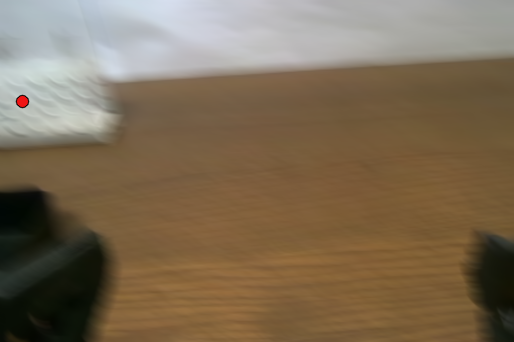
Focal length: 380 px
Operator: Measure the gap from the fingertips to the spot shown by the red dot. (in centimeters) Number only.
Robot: 44.7
